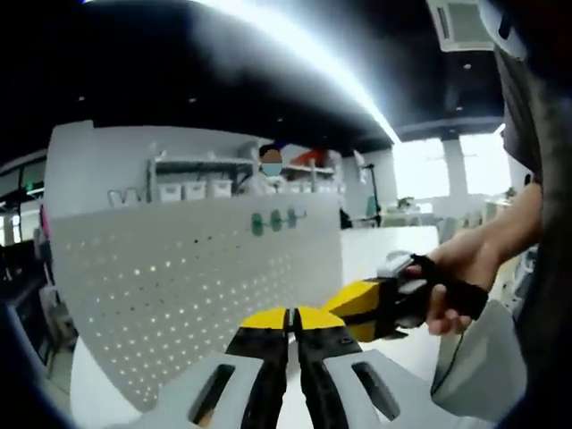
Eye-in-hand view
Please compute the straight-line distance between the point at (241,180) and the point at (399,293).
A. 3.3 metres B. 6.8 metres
A.
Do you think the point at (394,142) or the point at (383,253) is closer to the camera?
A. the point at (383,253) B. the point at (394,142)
A.
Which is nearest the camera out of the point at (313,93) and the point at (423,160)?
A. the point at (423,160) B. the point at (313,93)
B.
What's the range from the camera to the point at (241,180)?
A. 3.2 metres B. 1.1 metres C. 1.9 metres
A.
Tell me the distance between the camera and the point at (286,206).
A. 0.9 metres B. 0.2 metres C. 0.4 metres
C.
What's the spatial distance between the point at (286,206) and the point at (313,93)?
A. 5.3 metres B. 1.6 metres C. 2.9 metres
C.
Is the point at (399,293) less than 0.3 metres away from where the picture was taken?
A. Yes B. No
A.
